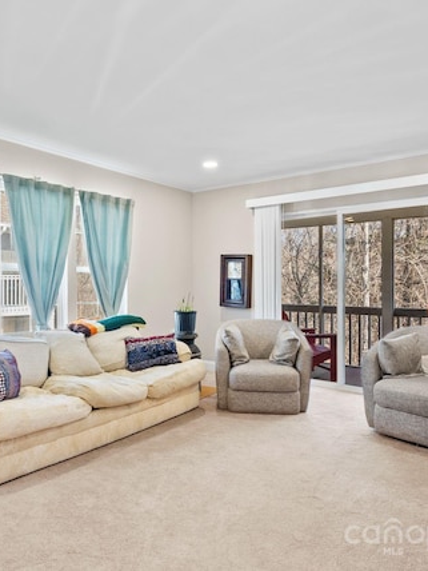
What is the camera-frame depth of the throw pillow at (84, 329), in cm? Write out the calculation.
Edge pixels: (67, 326), (105, 330)
Real span across the view ≈ 34.7 cm
Span in the image = √((105 − 67)² + (330 − 326)²) = 38 px
Focal length ≈ 440 px
Depth = focal length × real span / span in the image = 440 × 34.7 / 38 = 401.8 cm
